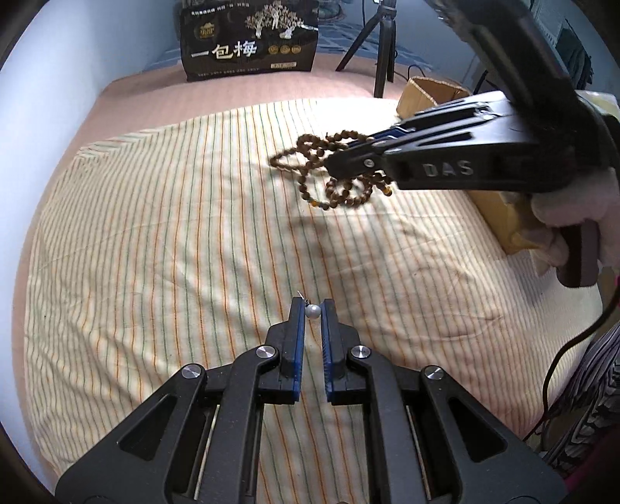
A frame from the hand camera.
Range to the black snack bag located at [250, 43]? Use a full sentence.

Along the camera's viewing axis, the black snack bag located at [250, 43] is 28.5 centimeters out.

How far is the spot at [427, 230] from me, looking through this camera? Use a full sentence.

The photo places the spot at [427, 230] at a depth of 19.7 centimeters.

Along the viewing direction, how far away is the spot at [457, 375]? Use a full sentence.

The scene depth at the spot at [457, 375] is 13.7 centimeters.

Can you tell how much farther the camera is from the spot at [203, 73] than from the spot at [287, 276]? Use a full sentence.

The depth gap between the spot at [287, 276] and the farther spot at [203, 73] is 14.0 centimeters.

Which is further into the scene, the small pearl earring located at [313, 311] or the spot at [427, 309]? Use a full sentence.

For the small pearl earring located at [313, 311] versus the spot at [427, 309], the deeper object is the spot at [427, 309].

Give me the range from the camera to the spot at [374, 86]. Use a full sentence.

From the lens, the spot at [374, 86] is about 33.1 centimeters away.

